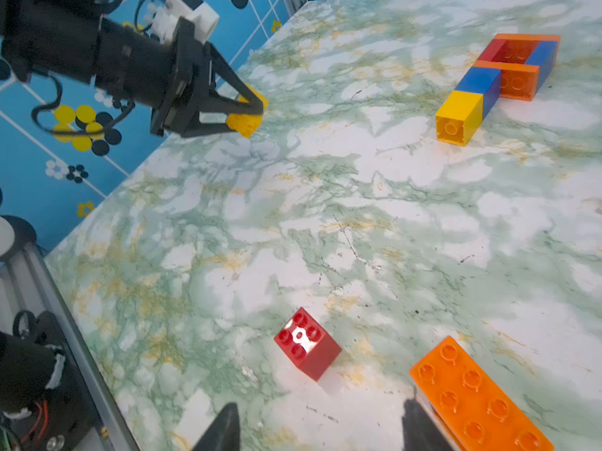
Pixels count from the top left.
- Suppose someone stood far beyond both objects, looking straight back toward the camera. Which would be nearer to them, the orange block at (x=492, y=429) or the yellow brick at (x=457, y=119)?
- The yellow brick.
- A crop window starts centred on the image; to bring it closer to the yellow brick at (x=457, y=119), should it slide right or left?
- Right.
